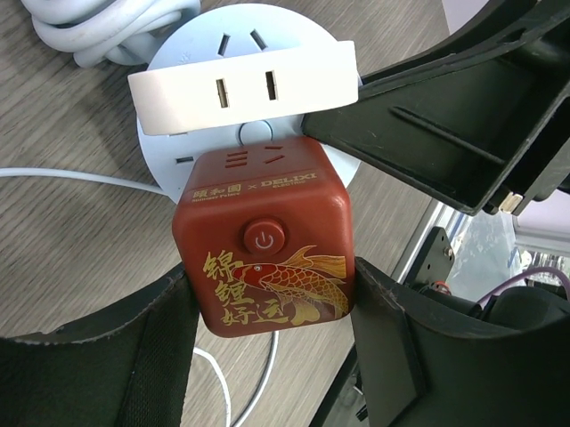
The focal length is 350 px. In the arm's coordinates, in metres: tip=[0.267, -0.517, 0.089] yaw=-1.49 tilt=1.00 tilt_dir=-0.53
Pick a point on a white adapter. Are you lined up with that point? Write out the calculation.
White adapter: at (313, 77)
Where the gripper would land if lowered straight down: (199, 236)
Error right in the image ≈ -0.015 m, ignoring height (the point only appears right of the landing spot because of the viewpoint)
Error up in the image ≈ 0.065 m
Image right, in the arm's axes = (cos(yaw), sin(yaw)) = (cos(-1.49), sin(-1.49)) = (0.081, -0.997)
Image up, in the arm's axes = (-sin(yaw), cos(yaw)) = (0.997, 0.081)
Move = error right · image right + error up · image up = -0.015 · (0.081, -0.997) + 0.065 · (0.997, 0.081) = (0.064, 0.020) m
Goal = tip + move = (0.267, -0.517) + (0.064, 0.020) = (0.331, -0.497) m
Distance to move = √(0.064² + 0.020²) = 0.067 m
Lined up (within 0.02 m)? 0.067 ≥ 0.02, so no
